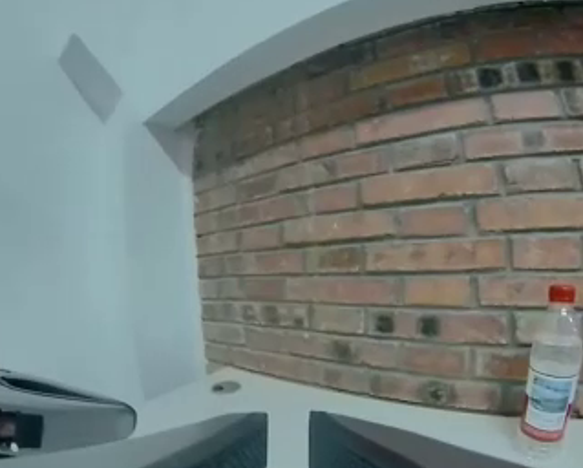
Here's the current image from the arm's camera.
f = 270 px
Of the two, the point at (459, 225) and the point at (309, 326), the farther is the point at (309, 326).
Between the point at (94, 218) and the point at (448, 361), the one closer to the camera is the point at (448, 361).
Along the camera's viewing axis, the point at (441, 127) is 433 millimeters out.
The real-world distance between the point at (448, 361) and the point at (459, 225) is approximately 224 millimeters.
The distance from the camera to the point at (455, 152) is 418 millimeters.
